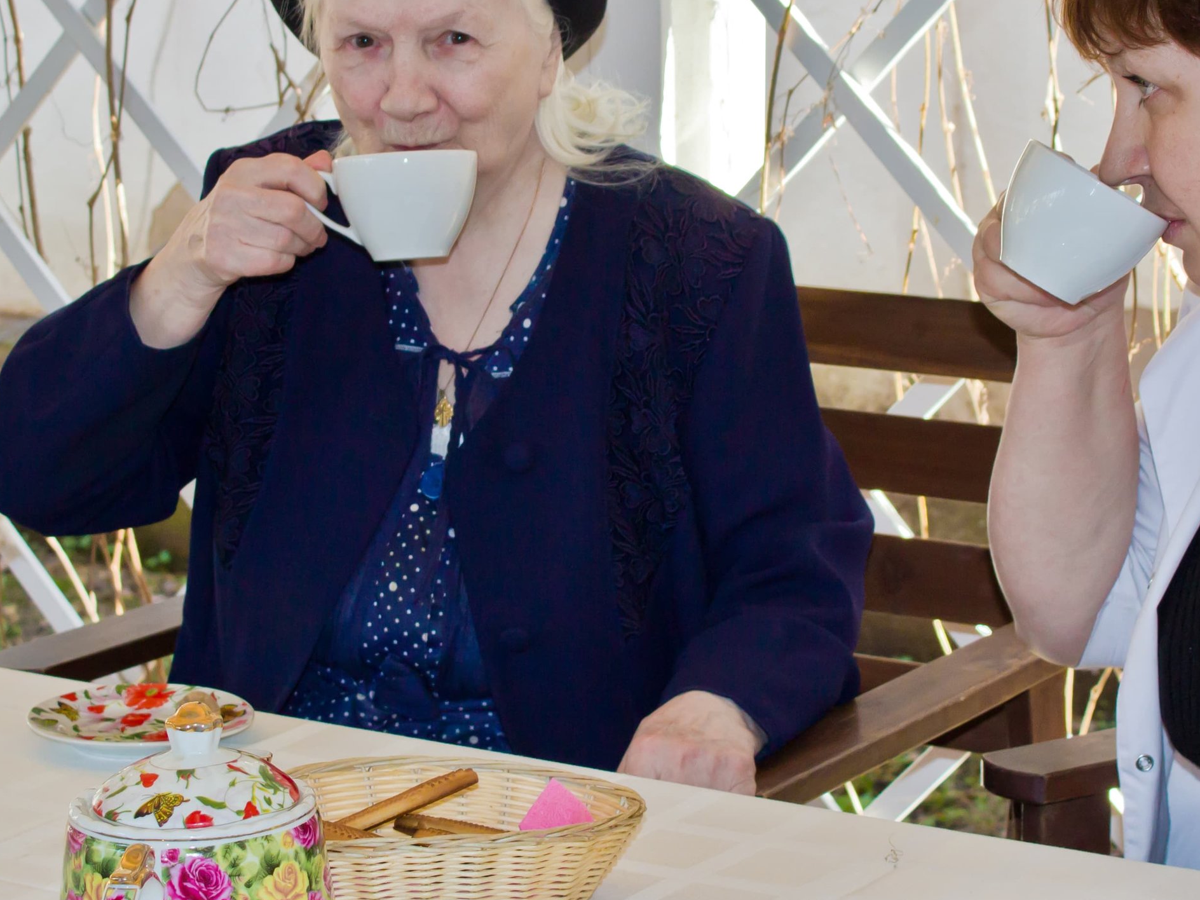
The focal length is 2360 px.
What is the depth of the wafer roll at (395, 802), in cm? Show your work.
Opposite edges: (328, 834), (475, 772)
True size ~ 7.9 cm
Size in the image = sqrt((475 - 328)**2 + (834 - 772)**2) = 160 px
Distance = focal length * true size / size in the image = 2360 * 7.9 / 160 = 116.5 cm
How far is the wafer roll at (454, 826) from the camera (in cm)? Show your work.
Opposite edges: (397, 817), (501, 834)
True size ~ 5.4 cm
Size in the image = sqrt((501 - 397)**2 + (834 - 817)**2) = 105 px
Distance = focal length * true size / size in the image = 2360 * 5.4 / 105 = 121.4 cm
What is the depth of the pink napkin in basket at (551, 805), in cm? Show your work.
Opposite edges: (518, 826), (592, 814)
True size ~ 3.8 cm
Size in the image = sqrt((592 - 518)**2 + (826 - 814)**2) = 75 px
Distance = focal length * true size / size in the image = 2360 * 3.8 / 75 = 119.6 cm
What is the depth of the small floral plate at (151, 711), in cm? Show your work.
Opposite edges: (30, 714), (252, 714)
True size ~ 13.1 cm
Size in the image = 252 - 30 = 222 px
Distance = focal length * true size / size in the image = 2360 * 13.1 / 222 = 139.3 cm
